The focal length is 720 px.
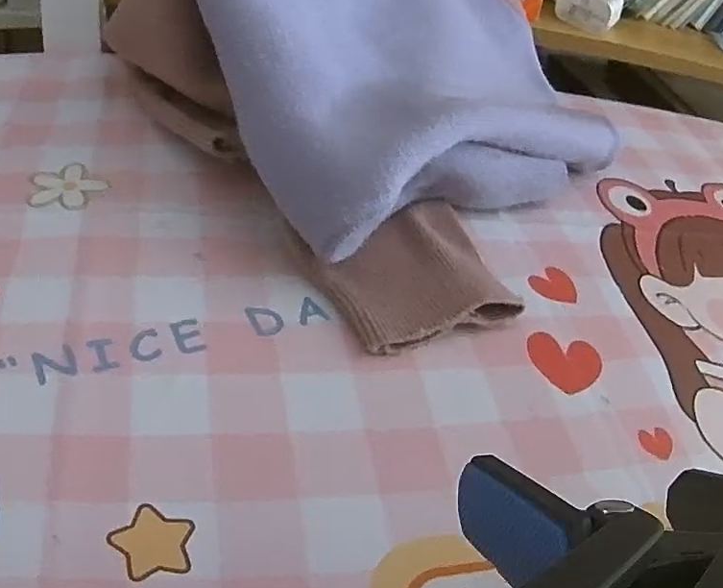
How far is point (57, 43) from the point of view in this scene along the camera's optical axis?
415 mm

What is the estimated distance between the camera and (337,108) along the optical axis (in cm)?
28.6

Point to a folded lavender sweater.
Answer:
(382, 81)

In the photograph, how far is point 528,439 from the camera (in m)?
0.253

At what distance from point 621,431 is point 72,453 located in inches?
7.90

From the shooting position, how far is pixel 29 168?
1.045ft

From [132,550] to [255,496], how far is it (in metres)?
0.042

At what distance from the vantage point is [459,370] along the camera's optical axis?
0.273 meters

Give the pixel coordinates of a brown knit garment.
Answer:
[411, 292]

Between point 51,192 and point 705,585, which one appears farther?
point 51,192

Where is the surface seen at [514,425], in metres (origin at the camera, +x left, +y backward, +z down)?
(-0.057, -0.257, 0.048)

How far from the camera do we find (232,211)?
320 millimetres

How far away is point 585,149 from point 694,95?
442 millimetres

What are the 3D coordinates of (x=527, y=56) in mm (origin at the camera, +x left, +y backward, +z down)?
(-113, -443, -153)

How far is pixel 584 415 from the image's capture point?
26.7 cm

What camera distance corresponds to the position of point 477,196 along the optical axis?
0.340m

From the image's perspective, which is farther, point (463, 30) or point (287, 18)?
point (463, 30)

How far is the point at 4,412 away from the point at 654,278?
0.993ft
